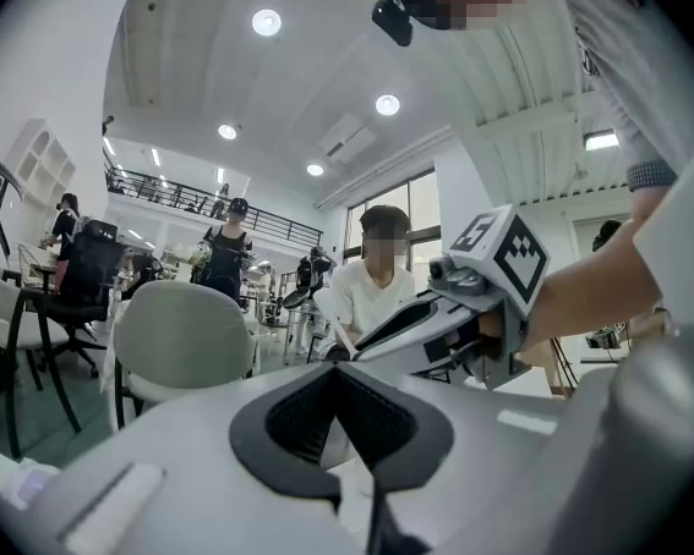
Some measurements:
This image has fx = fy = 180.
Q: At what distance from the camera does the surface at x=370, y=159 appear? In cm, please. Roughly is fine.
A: 491 cm
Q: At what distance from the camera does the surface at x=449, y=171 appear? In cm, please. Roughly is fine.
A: 338 cm
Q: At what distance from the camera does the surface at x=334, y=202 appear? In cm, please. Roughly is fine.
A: 638 cm
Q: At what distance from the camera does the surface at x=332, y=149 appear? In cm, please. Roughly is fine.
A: 413 cm
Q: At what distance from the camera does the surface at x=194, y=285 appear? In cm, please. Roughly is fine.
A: 32 cm
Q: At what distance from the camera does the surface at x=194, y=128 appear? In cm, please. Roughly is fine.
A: 348 cm
